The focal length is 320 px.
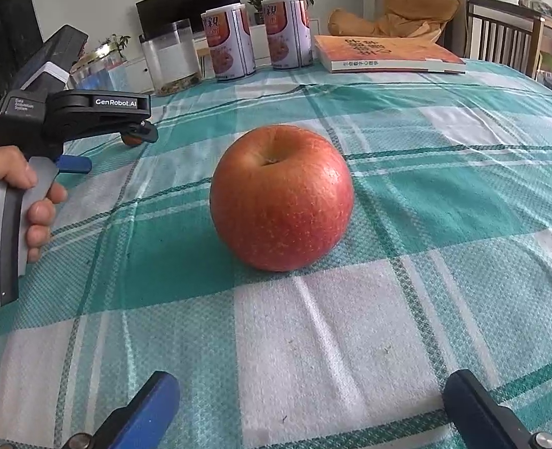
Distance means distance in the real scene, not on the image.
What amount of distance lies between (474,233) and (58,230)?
1.015 ft

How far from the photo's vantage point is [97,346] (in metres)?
0.134

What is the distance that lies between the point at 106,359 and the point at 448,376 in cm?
15.4

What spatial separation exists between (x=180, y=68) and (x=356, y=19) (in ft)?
5.732

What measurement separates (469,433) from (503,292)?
7.7 cm

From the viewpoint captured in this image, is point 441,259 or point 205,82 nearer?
point 441,259

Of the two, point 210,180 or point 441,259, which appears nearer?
point 441,259

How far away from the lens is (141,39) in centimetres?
41.0

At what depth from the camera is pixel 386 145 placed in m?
0.225

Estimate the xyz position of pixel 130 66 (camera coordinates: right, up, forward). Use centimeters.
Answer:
(-130.1, 145.4, 234.4)

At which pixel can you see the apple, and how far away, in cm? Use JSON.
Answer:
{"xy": [281, 197], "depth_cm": 12.0}

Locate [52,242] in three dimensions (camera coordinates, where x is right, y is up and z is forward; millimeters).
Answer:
(-190, -5, 218)

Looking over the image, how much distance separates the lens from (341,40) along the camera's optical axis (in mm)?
449

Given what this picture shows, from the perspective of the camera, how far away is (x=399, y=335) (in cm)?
11.4

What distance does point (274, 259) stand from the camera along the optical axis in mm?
133

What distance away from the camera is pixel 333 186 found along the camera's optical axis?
0.125 meters

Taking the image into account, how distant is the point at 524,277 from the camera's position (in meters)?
0.121

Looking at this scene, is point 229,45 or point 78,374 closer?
point 78,374
